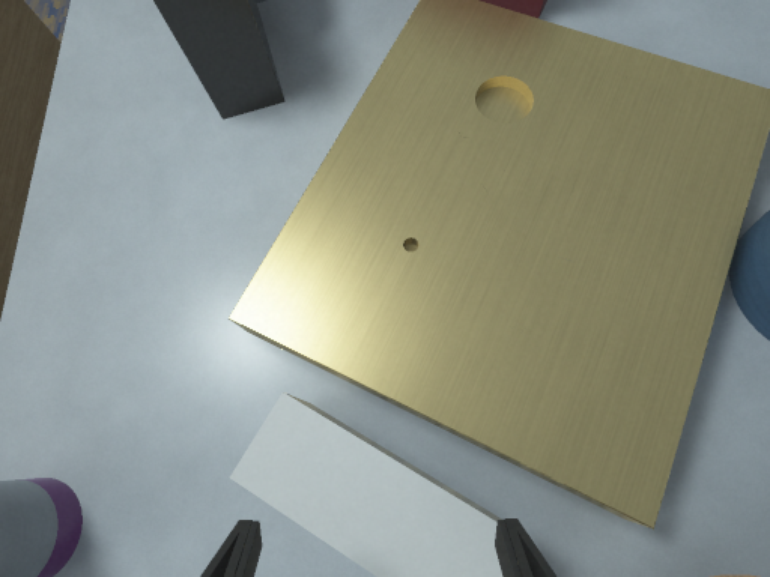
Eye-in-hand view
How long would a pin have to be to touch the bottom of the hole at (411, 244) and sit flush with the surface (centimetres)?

0.7 centimetres

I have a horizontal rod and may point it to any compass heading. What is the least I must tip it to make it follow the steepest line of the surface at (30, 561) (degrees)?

90 deg

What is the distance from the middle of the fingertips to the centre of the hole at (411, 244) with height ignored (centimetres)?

10.5 centimetres

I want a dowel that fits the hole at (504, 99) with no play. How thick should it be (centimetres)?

2.8 centimetres

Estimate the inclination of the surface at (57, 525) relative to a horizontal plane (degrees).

89 deg

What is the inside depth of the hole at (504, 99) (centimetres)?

0.7 centimetres

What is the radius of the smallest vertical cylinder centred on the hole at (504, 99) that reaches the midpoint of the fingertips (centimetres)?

19.0 centimetres

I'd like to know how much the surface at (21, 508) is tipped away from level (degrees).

90 deg

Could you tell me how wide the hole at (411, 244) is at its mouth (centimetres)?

0.7 centimetres

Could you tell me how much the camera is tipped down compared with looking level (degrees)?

71 deg

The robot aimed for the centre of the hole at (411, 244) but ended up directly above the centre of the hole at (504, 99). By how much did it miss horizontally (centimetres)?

9.0 centimetres

